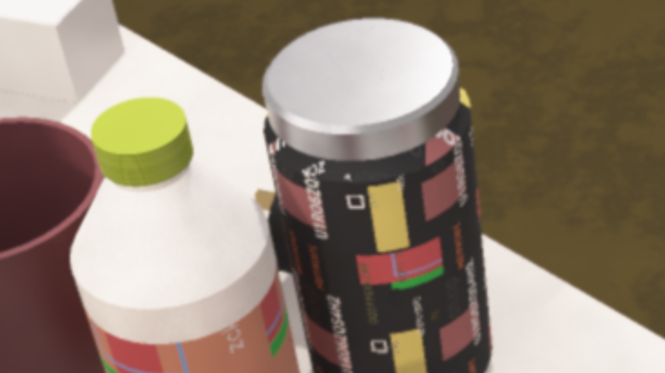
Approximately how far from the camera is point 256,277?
52.4 cm

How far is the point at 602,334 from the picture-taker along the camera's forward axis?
0.630 m

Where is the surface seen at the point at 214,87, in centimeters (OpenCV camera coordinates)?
(-5.8, -4.9, 80.2)

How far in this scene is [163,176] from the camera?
0.502 metres

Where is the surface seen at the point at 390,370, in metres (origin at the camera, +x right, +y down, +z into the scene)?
(0.021, 0.068, 0.584)

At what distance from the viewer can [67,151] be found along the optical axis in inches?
24.88

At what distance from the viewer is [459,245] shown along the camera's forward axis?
1.846ft

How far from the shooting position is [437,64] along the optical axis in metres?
0.542

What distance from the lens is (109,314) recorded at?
0.520 metres

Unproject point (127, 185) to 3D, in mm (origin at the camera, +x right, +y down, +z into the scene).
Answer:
(-64, 0, 503)

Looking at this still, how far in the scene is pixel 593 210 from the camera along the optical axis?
2033 mm

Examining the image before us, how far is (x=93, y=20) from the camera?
80.5cm
